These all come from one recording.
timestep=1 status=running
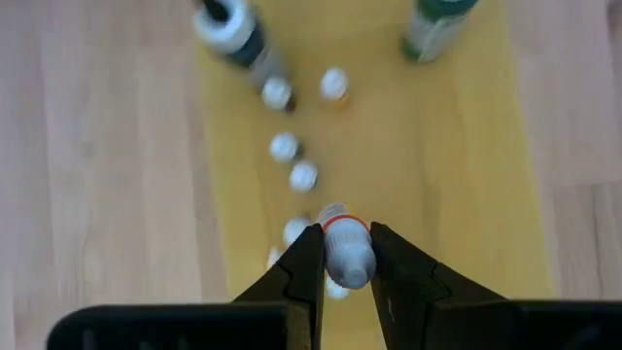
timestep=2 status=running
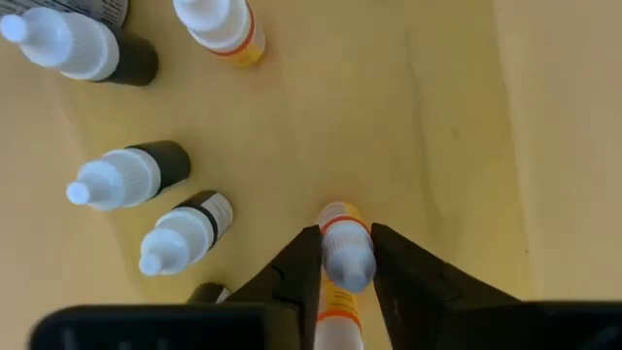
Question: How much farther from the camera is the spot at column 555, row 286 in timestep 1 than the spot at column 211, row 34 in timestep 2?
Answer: 0.148 m

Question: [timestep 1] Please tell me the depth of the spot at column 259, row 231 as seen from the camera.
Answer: 0.261 m

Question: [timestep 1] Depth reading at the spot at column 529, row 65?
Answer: 0.233 m

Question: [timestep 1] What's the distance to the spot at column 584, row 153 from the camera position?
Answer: 0.227 m

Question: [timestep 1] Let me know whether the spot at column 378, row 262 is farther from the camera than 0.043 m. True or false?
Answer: true

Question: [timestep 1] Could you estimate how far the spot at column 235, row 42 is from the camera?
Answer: 0.173 m

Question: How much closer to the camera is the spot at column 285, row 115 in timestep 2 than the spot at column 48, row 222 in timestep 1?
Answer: 0.174 m

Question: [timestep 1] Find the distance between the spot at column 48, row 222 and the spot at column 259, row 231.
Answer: 0.207 m

